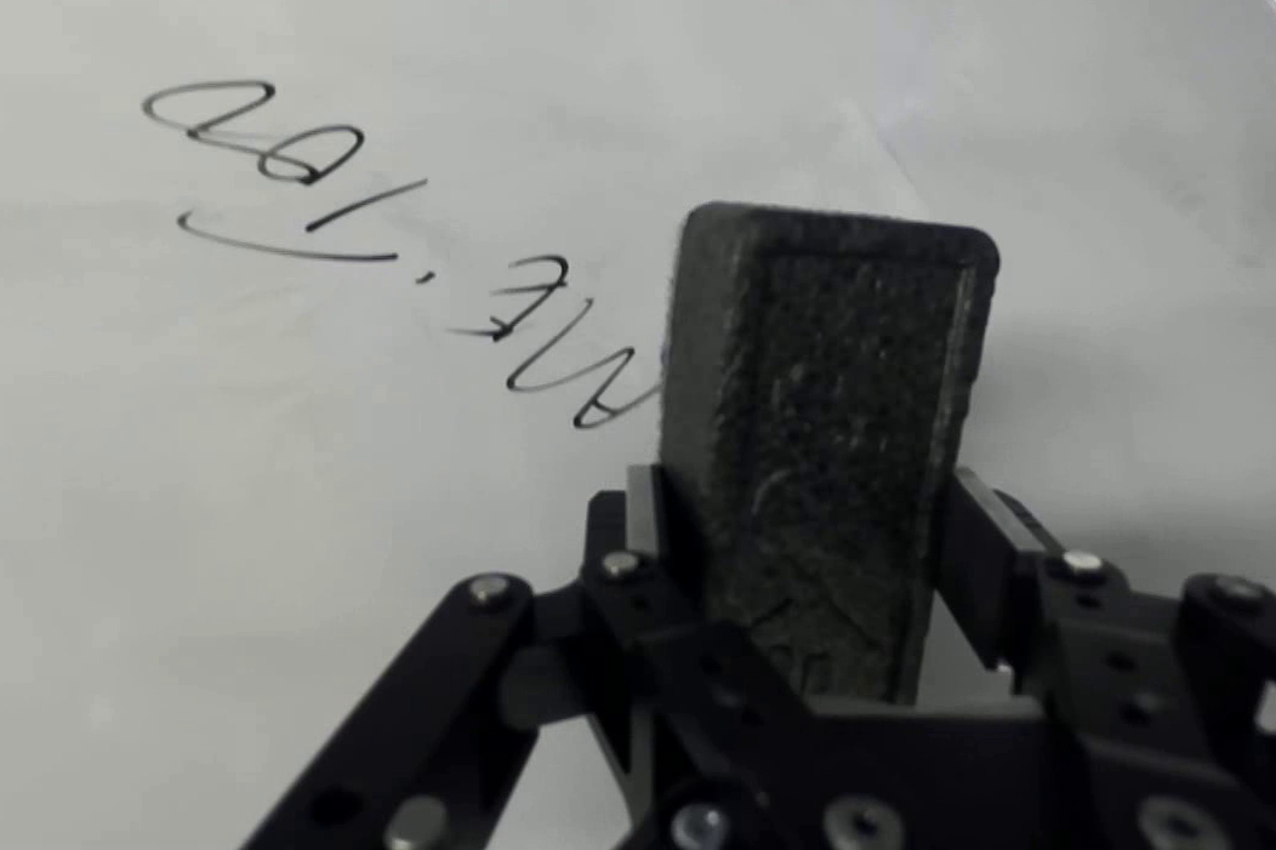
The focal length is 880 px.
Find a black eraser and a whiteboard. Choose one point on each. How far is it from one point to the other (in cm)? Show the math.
Black eraser: pixel (830, 302), depth ≈ 14.2 cm
Whiteboard: pixel (210, 448), depth ≈ 17.8 cm
Offset across the image ≈ 12.0 cm
Depth offset = 17.8 - 14.2 = 3.6 cm
Distance = √(offset across the image² + depth offset²) = √(12.0² + 3.6²) = 12.5 cm
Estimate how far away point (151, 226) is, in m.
0.184
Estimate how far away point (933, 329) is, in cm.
14.5
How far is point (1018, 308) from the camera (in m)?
0.296
